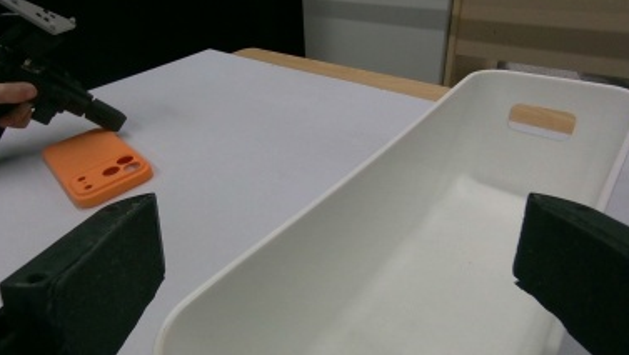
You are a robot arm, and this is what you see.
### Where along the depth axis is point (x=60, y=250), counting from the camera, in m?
~0.062 meters

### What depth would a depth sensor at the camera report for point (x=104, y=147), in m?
~0.393 meters

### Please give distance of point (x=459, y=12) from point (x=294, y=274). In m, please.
~1.480 meters

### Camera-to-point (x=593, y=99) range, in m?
~0.231 meters

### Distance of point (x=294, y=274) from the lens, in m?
~0.162 meters

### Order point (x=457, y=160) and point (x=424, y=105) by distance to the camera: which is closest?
point (x=457, y=160)

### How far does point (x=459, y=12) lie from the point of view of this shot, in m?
~1.366 meters

